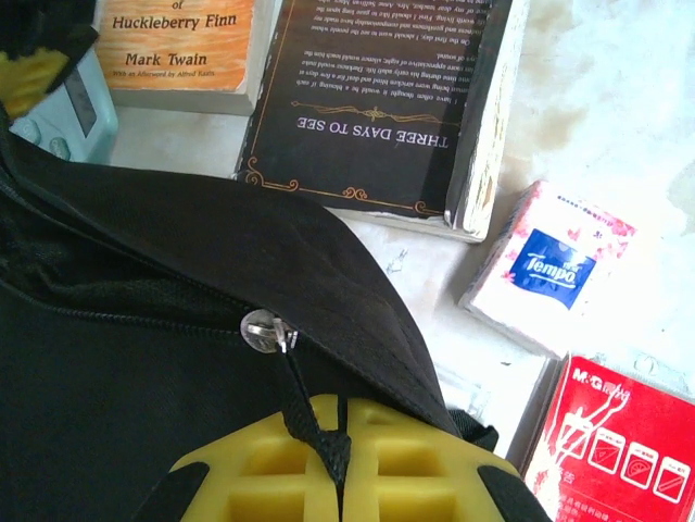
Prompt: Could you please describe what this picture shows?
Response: A yellow gripper is at a zipper on a black fabric item, with two books, a Tempo tissue pack and a red M&G package on a pale, stained surface nearby.

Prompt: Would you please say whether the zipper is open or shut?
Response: Partly open

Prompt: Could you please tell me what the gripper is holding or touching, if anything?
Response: The gripper is holding a black cord attached to a zipper pull.

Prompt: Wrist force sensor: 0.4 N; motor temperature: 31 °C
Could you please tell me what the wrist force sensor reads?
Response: 0.4 N

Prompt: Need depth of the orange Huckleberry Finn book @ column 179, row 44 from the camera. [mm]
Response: Estimated at 248 millimeters.

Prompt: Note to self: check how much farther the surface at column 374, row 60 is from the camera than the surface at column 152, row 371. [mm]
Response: Approximately 66 millimeters.

